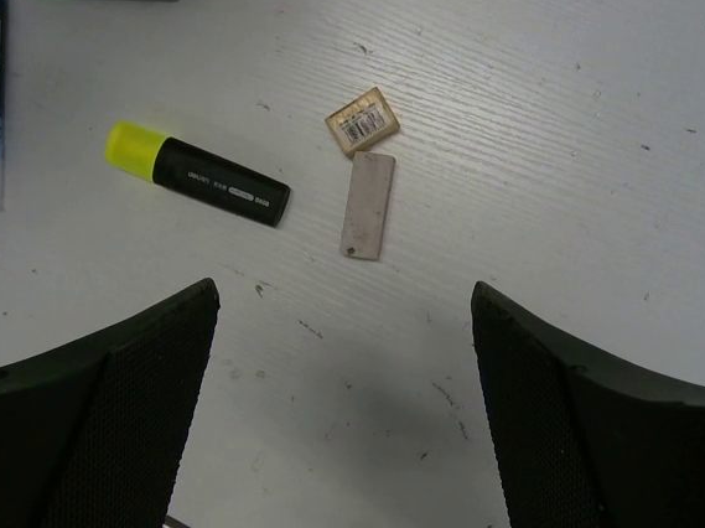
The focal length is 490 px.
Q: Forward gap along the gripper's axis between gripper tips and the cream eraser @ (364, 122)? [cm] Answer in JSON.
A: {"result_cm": 12.0}
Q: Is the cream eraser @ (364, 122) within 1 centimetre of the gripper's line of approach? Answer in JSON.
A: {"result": false}
